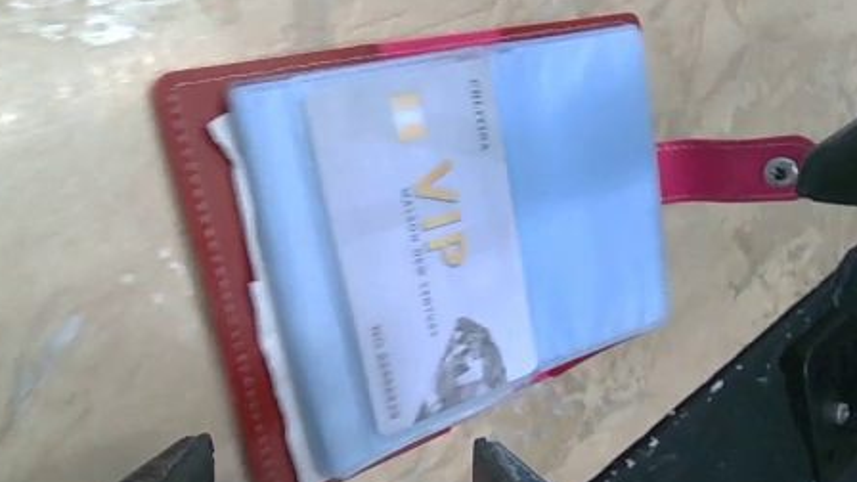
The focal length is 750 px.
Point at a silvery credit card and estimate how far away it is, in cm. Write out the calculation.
Position in the image: (404, 134)
Endpoints: (392, 63), (460, 403)
Size in the image = √((460 − 392)² + (403 − 63)²) = 347 px
True size ≈ 8.7 cm
Distance from the camera = focal length × true size ÷ size in the image = 750 × 8.7 ÷ 347 = 18.8 cm
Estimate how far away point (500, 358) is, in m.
0.204
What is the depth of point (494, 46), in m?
0.200
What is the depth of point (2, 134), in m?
0.143
